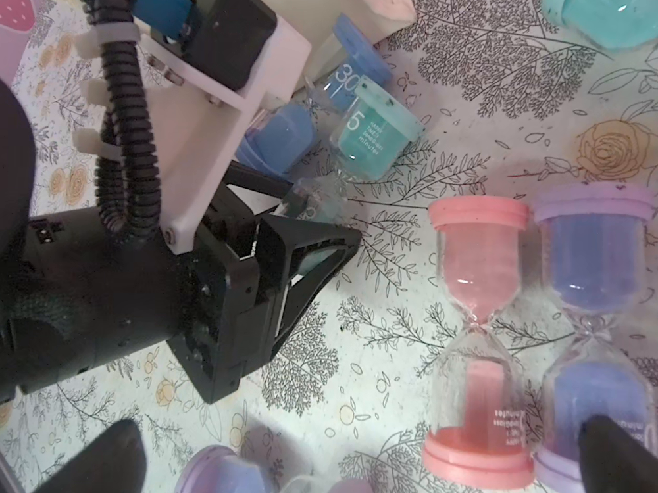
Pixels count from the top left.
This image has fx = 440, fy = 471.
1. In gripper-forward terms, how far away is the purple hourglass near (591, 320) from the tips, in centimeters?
About 7.2 centimeters.
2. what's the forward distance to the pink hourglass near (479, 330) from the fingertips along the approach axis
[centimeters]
Approx. 8.3 centimeters.
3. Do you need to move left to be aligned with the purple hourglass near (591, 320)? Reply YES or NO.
NO
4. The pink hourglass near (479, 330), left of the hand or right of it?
It's right for the pink hourglass near (479, 330).
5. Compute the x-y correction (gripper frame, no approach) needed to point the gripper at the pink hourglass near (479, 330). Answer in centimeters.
Aligning the claw with the pink hourglass near (479, 330) in the tool frame takes 5.1 centimeters right and 4.5 centimeters down.
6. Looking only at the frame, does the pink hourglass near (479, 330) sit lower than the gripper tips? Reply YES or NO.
NO.
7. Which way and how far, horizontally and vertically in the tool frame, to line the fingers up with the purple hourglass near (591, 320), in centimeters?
The gripper should go 8.9 centimeters right and 2.9 centimeters down.
